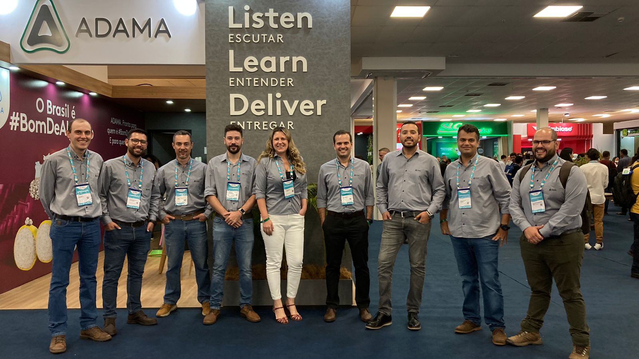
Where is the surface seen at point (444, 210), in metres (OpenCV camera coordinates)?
(1.03, 0.26, 3.51)

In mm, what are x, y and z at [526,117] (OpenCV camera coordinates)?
(9634, -2908, 19781)

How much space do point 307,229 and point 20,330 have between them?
8.38 feet

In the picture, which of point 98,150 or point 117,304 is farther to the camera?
point 98,150

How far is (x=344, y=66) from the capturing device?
13.5 feet

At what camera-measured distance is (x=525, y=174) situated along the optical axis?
3035 millimetres

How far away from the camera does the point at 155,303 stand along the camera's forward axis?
422 cm

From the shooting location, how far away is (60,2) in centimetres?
443

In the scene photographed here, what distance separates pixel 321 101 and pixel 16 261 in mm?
3961

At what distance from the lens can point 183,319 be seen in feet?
12.4

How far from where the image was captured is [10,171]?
15.9 ft

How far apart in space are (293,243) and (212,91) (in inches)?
65.0

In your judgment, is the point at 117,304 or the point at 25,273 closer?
the point at 117,304

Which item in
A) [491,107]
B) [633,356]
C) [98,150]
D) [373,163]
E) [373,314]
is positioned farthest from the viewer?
[491,107]

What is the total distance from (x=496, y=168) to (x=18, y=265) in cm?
521

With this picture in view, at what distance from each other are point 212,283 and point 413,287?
174 centimetres

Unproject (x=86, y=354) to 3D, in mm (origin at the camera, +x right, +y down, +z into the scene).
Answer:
(-1679, 1260, 3059)

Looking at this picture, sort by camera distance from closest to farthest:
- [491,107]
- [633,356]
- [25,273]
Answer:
[633,356] < [25,273] < [491,107]

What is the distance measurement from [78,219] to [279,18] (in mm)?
2511

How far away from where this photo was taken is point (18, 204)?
4.97 m

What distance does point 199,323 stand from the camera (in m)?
3.68

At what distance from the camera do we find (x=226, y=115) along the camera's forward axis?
13.4 feet

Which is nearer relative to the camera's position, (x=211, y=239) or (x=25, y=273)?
(x=211, y=239)
